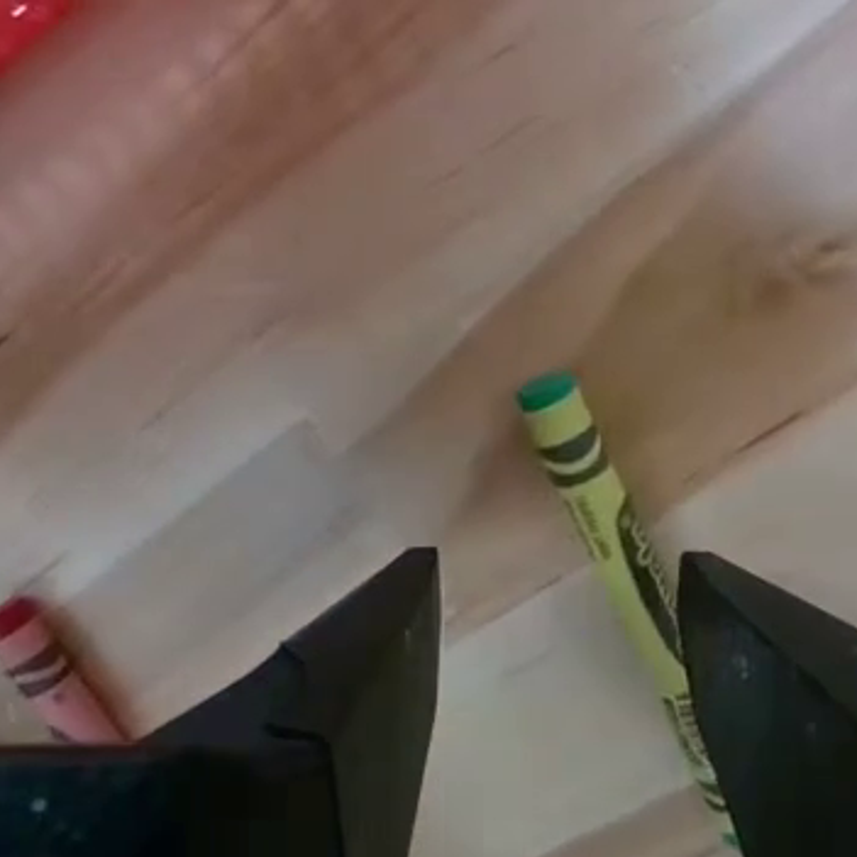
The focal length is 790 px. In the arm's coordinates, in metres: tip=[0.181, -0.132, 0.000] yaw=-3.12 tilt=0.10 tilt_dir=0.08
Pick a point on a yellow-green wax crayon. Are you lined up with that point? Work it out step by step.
Yellow-green wax crayon: at (611, 523)
Spot straight below the gripper: (564, 545)
Offset right in the picture ~ 0.007 m
Offset up in the picture ~ 0.006 m
Picture right, in the arm's axes = (cos(yaw), sin(yaw)) = (cos(-3.12), sin(-3.12)) = (-1.000, -0.022)
Picture up, in the arm's axes = (-sin(yaw), cos(yaw)) = (0.022, -1.000)
Move = offset right * picture right + offset up * picture up = 0.007 * (-1.000, -0.022) + 0.006 * (0.022, -1.000) = (-0.007, -0.006) m
Target = tip + move = (0.181, -0.132) + (-0.007, -0.006) = (0.174, -0.138) m
Length of the move = sqrt((-0.007)**2 + (-0.006)**2) = 0.009 m
Lined up (within 0.02 m)? 0.009 < 0.02, so yes
